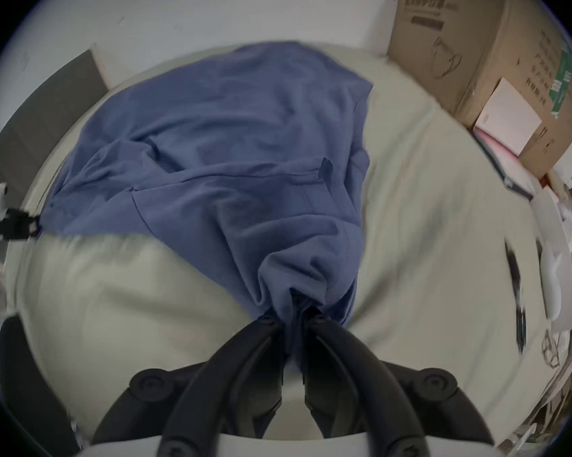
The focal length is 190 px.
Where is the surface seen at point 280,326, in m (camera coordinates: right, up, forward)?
(-0.003, -0.049, 0.088)

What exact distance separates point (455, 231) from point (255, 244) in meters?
0.174

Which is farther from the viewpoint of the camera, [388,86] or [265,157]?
[388,86]

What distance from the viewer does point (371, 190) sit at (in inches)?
5.85

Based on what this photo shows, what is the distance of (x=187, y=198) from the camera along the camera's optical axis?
134 millimetres

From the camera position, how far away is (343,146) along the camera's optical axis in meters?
0.166

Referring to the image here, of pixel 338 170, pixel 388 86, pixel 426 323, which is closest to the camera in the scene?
pixel 426 323

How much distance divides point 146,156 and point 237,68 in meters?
0.191

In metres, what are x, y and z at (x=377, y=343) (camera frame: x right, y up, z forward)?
(0.057, -0.073, 0.097)

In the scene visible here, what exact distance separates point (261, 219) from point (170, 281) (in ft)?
0.272

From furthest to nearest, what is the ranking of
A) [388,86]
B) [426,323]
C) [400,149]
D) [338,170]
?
[388,86] > [400,149] > [338,170] > [426,323]

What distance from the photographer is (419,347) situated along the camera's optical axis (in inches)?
3.62

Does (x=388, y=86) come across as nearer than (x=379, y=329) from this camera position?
No

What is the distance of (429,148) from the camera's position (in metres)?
0.182

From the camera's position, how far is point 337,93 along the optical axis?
205mm

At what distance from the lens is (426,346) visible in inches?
3.59

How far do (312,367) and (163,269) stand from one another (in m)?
0.122

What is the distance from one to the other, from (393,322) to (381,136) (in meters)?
0.191

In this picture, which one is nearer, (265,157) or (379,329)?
(379,329)

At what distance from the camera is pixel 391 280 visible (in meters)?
0.115

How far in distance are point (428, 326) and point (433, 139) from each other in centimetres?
23.8

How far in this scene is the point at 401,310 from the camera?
105mm

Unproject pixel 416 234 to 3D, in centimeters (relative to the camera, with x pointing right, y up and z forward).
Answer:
(10.4, -0.5, 12.9)
